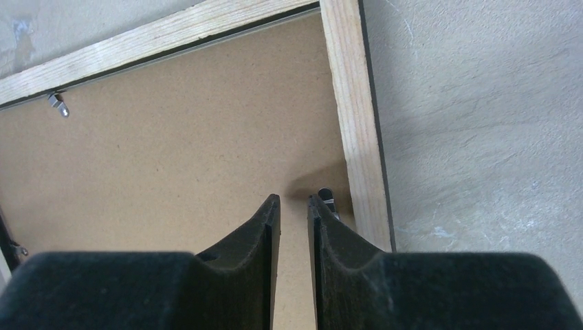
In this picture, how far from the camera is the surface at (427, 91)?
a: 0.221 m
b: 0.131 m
b
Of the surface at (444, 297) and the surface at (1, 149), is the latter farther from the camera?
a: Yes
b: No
a
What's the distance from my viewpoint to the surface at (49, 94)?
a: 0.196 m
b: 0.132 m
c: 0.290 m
a
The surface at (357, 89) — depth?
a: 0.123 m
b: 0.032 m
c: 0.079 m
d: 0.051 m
a
